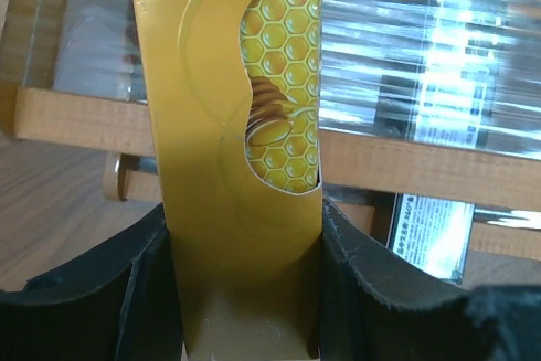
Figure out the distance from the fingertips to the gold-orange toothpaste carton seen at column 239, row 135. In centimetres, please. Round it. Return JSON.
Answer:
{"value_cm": 6}
